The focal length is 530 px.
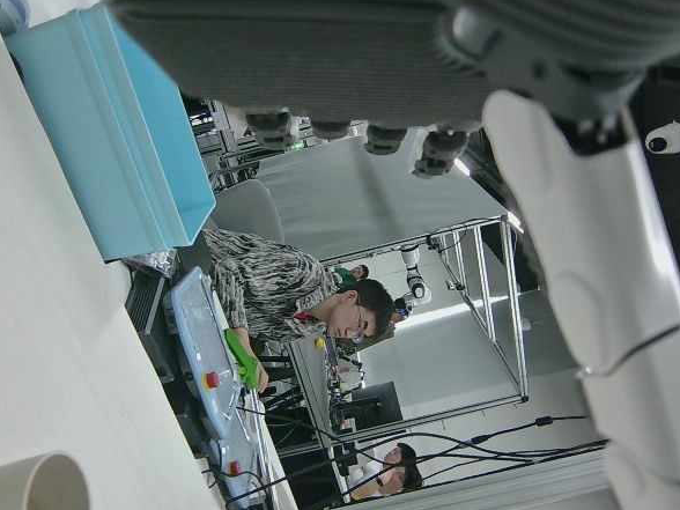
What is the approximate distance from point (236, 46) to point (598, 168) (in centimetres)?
5.6

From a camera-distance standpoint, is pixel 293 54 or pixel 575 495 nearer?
pixel 293 54

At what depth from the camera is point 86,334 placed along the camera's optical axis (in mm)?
638

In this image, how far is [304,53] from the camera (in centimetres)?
8.0

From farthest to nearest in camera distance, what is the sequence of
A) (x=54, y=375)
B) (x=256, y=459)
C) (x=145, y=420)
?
(x=256, y=459)
(x=145, y=420)
(x=54, y=375)

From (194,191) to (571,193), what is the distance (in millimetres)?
879

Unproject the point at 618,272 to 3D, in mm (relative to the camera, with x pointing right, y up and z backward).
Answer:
(43, -3, -84)

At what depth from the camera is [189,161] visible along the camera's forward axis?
89.1cm

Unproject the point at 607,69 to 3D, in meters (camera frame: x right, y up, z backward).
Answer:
(0.032, 0.022, -0.065)

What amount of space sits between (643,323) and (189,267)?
3.733 ft

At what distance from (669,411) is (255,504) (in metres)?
1.252

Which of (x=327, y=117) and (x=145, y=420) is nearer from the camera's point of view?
(x=327, y=117)

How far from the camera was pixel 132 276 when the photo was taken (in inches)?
36.32

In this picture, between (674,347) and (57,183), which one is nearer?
(674,347)

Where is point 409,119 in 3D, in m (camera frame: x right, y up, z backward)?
(0.012, 0.024, -0.096)

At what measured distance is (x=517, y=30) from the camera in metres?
0.064

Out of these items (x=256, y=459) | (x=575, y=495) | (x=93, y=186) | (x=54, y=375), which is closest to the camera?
(x=54, y=375)

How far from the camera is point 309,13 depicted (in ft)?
0.235

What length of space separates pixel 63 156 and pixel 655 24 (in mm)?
729

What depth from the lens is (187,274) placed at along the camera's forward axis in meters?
1.035

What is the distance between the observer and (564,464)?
0.915 metres

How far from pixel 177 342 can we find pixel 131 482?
0.995 feet

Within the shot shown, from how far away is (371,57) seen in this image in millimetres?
79
